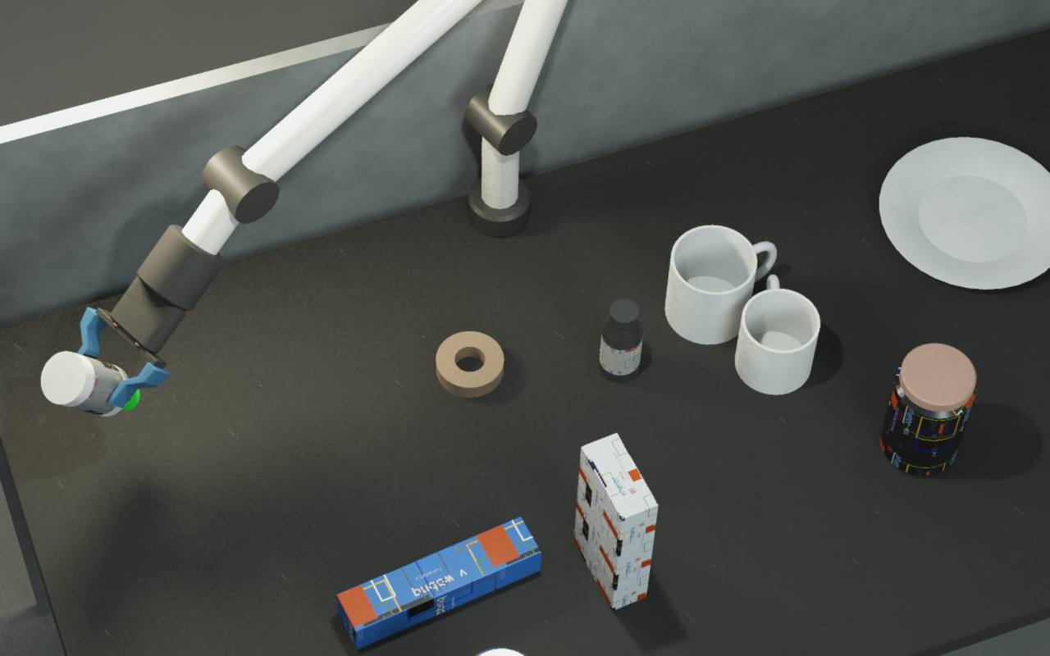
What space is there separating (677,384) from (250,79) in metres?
0.545

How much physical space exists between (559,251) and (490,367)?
0.182m

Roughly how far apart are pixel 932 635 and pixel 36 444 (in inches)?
36.33

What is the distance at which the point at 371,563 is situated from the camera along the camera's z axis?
2.443 meters

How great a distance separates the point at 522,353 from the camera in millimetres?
2591

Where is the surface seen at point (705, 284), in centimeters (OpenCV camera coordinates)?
(19.4, -4.7, 264.2)

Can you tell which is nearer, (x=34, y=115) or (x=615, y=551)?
(x=615, y=551)

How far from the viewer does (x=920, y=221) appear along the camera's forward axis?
2.697m

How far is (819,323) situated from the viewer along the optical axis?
8.287ft

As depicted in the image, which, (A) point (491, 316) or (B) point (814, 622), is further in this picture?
(A) point (491, 316)

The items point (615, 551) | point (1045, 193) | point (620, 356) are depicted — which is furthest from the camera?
point (1045, 193)

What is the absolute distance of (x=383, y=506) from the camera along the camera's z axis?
2.481 metres

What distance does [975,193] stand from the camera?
8.927ft

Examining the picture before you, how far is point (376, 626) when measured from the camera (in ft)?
7.768

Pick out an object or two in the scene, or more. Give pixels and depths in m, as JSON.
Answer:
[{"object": "plate", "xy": [970, 212], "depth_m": 2.705}]

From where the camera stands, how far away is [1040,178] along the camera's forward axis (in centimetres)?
272.2

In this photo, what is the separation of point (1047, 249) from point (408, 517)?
76.2 cm

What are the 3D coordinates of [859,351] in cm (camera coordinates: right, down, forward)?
(35.4, 2.5, 260.2)
